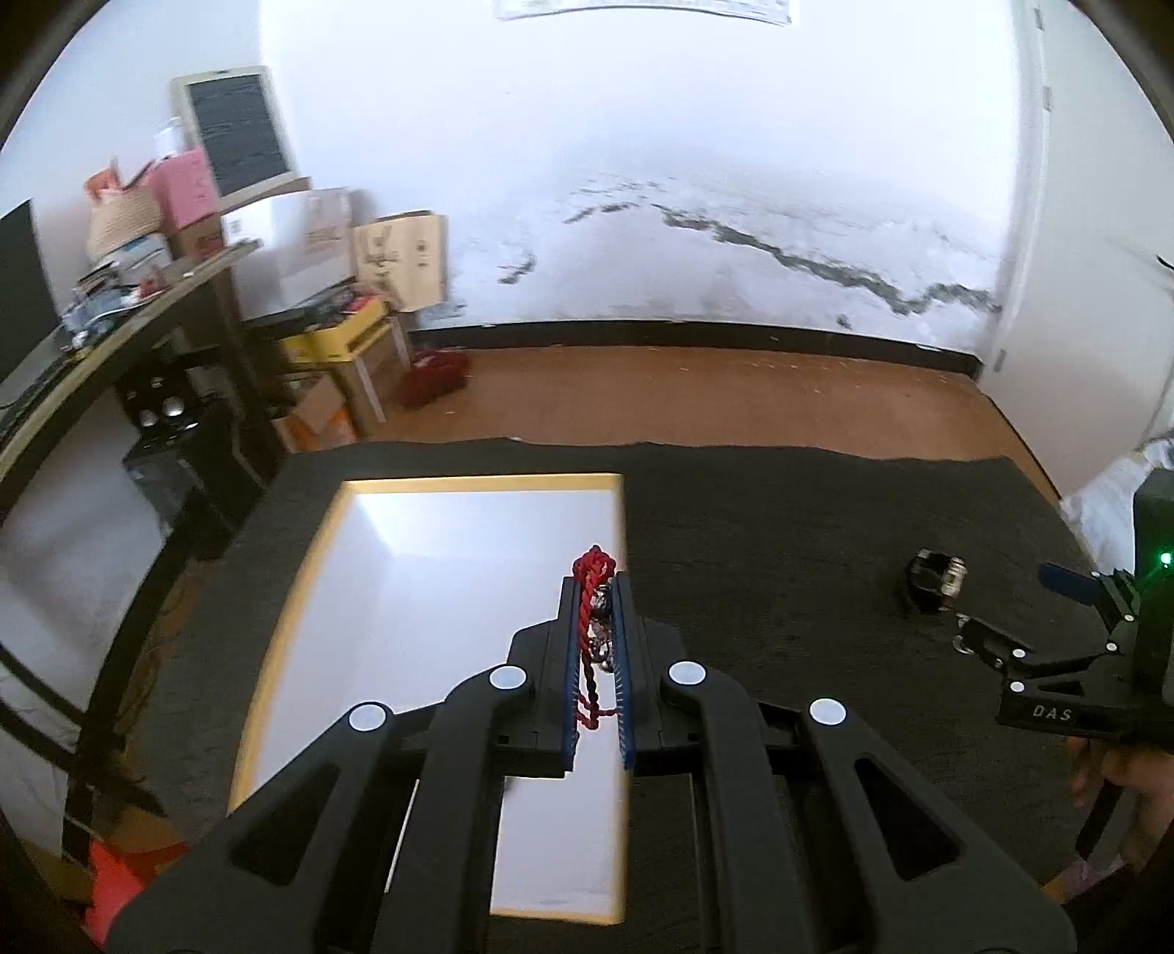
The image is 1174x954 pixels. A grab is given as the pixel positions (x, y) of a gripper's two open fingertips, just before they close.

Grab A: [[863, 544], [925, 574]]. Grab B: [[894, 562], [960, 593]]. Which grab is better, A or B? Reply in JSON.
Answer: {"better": "B", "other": "finger_hits_object"}

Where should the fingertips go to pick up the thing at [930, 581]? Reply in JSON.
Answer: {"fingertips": [[919, 547], [938, 618]]}

